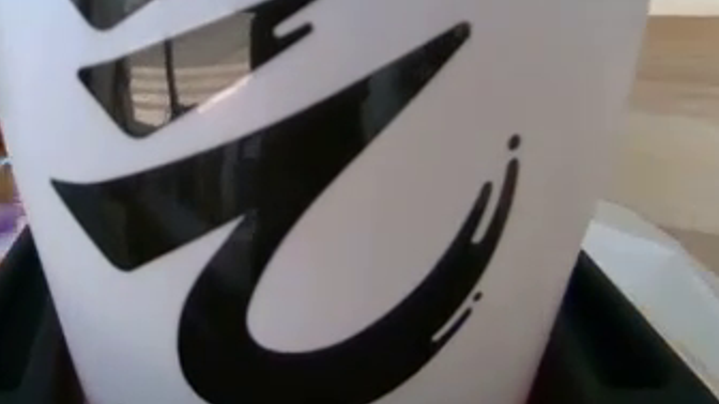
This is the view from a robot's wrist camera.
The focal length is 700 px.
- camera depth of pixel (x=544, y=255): 7.5 centimetres
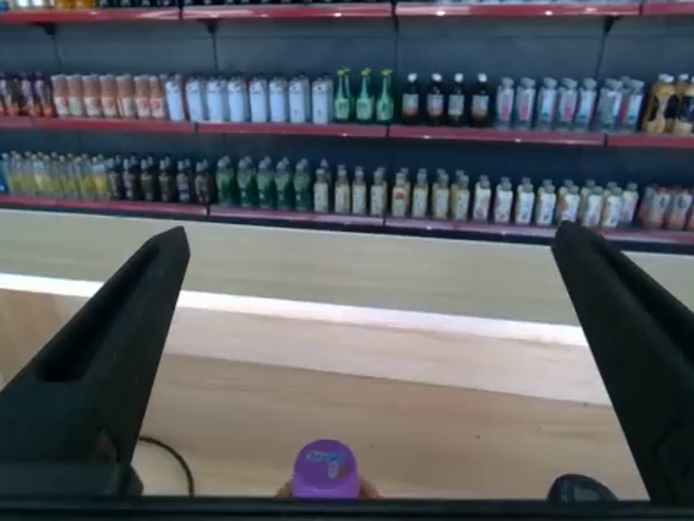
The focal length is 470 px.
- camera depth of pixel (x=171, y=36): 207.3 centimetres
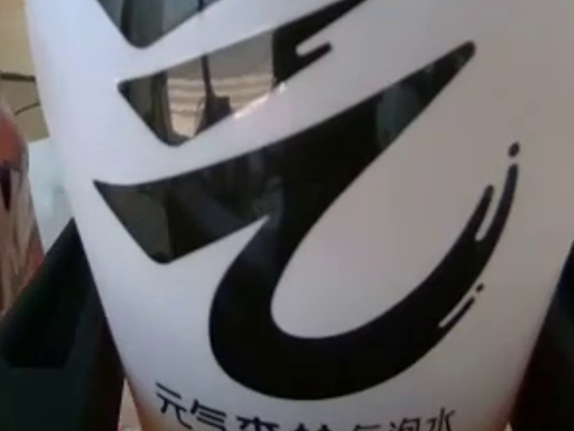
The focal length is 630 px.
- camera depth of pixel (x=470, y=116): 5.9 centimetres
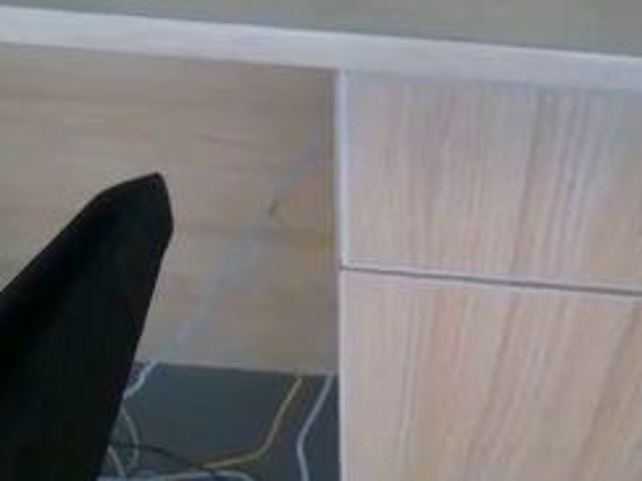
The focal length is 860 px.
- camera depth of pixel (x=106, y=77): 101.0 centimetres
